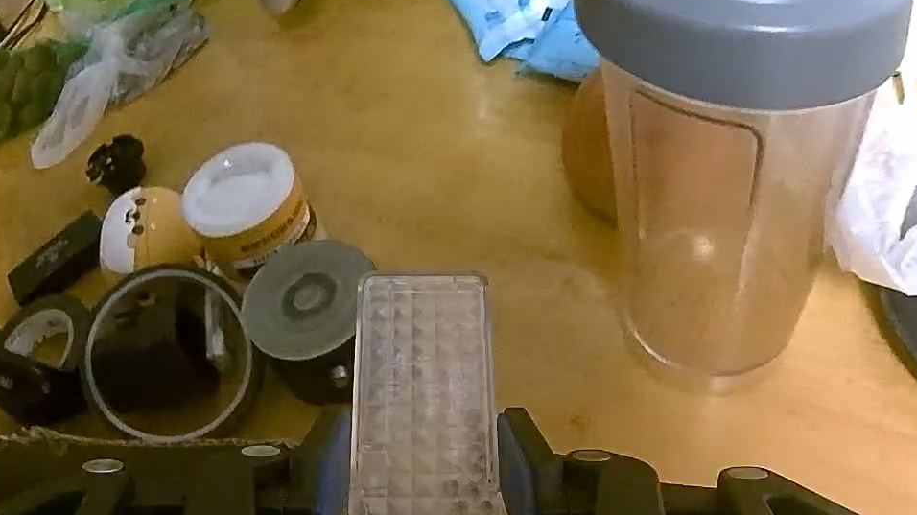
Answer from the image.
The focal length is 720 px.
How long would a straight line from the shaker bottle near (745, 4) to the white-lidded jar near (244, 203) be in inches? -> Around 8.9 in, point to point.
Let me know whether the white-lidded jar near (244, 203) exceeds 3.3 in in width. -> no
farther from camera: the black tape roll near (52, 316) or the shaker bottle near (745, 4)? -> Farther: the black tape roll
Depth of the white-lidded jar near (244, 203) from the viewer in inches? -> Maybe 12.0 in.
